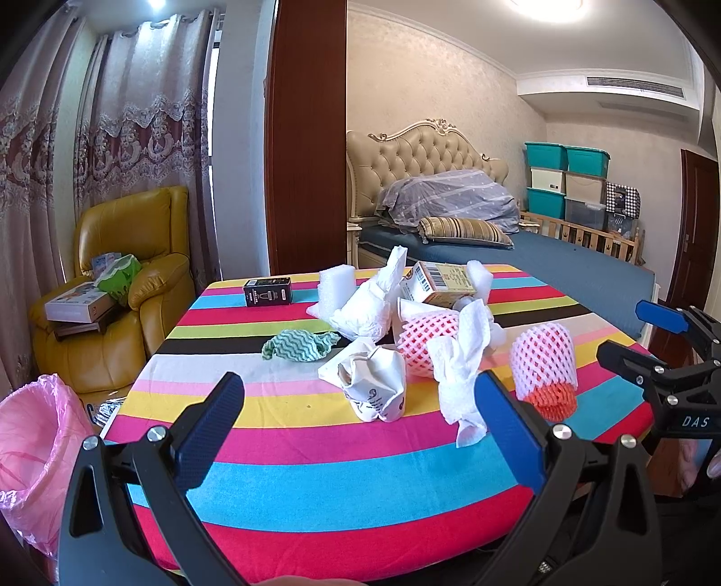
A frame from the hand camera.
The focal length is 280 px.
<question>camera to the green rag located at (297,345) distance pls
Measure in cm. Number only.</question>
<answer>31.3</answer>
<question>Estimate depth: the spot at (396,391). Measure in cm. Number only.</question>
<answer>22.7</answer>
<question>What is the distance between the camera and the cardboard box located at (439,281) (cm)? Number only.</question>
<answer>35.1</answer>
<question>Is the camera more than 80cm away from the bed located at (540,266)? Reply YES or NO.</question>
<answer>YES</answer>
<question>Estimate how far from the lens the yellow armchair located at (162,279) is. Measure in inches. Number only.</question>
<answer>34.5</answer>
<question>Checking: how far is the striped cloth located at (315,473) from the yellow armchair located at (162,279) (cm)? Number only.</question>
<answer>103.1</answer>
